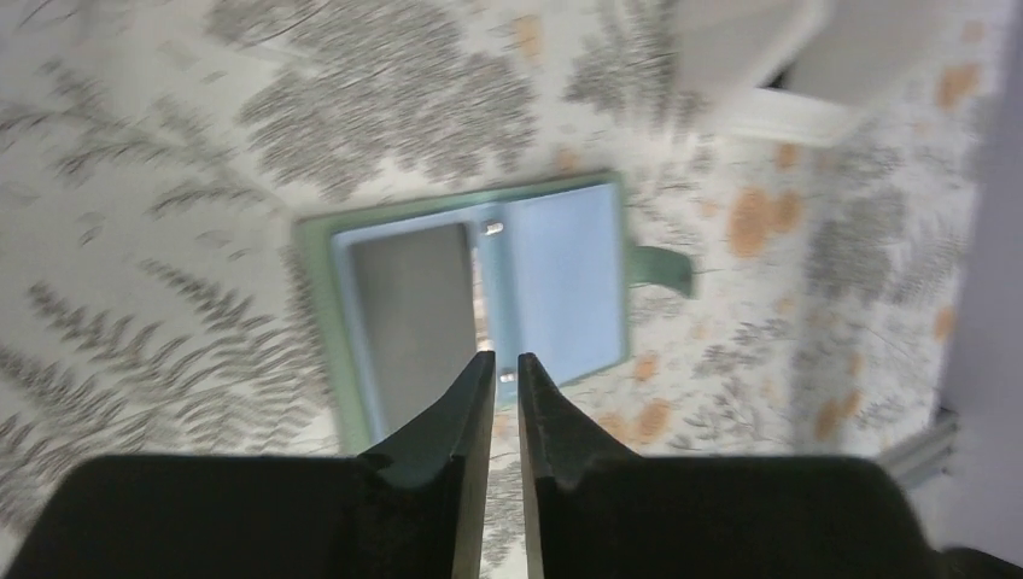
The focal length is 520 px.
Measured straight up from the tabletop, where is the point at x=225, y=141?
approximately 0.000 m
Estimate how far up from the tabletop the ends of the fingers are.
approximately 0.086 m
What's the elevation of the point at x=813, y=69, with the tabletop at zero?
approximately 0.020 m
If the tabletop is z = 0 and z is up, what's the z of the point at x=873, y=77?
approximately 0.055 m
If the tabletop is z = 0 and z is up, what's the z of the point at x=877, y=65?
approximately 0.057 m
